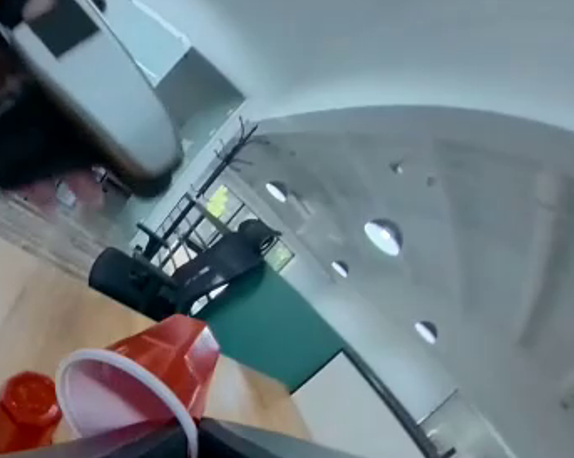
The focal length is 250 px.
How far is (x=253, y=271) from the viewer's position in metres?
1.224

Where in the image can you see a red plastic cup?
(154, 363)

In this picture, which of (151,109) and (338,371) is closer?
(151,109)

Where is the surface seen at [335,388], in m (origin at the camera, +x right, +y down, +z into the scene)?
(0.161, 0.423, 0.632)

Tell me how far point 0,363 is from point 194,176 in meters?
2.987

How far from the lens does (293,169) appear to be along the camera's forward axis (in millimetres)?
5587

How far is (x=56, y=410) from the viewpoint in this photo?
90mm

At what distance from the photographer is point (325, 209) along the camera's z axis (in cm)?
584.8

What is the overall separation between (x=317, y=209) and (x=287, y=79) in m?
3.070

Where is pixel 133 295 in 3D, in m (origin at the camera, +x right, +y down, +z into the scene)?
(-0.699, 0.284, 0.985)

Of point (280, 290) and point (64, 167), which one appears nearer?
point (64, 167)

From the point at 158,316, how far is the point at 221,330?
336mm

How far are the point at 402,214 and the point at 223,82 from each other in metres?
3.255

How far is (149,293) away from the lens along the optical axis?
0.944 metres

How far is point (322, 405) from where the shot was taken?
616mm

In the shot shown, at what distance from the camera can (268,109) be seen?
290.5 cm

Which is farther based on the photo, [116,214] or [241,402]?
[116,214]

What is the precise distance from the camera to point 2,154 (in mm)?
79
